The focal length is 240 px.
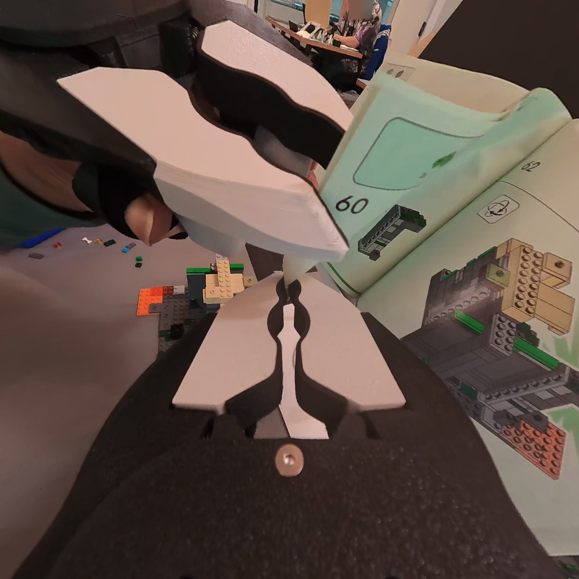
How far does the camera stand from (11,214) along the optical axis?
151mm

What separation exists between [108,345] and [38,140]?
1.070ft

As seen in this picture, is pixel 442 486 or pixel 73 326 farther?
pixel 73 326

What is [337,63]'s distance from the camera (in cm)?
282.3

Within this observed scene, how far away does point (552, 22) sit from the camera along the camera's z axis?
0.155 m

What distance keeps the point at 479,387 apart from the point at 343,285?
0.119m

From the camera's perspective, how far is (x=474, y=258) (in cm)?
15.9

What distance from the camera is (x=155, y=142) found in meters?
0.064

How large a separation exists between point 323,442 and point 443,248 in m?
0.173

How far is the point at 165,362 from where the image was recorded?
2.96 inches

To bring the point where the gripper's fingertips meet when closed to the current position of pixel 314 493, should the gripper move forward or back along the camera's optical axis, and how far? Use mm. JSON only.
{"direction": "back", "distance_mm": 99}

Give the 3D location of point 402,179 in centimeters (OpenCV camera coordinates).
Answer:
(3.2, -3.1, 6.8)

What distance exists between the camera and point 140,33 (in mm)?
82

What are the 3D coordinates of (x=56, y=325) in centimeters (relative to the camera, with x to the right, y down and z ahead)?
(-31.0, 4.8, 32.3)

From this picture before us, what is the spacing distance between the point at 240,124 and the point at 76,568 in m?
0.130

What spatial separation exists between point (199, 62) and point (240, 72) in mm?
16

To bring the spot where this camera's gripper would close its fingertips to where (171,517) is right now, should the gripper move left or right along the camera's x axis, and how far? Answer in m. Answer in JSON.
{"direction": "left", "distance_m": 0.021}

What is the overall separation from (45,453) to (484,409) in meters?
0.390

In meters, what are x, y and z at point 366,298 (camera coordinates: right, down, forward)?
(0.069, 0.008, 0.217)

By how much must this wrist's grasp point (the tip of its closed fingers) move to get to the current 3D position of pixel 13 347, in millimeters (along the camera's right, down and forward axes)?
(-337, 79, 153)

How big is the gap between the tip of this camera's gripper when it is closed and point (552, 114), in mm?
183

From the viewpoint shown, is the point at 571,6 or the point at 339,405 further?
the point at 571,6

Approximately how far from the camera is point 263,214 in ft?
0.219

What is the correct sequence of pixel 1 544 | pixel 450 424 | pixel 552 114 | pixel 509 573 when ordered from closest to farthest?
pixel 509 573 < pixel 450 424 < pixel 552 114 < pixel 1 544

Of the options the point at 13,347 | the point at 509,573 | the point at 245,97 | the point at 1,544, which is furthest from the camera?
the point at 13,347

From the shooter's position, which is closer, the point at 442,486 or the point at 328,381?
the point at 442,486

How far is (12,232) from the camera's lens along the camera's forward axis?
0.558ft
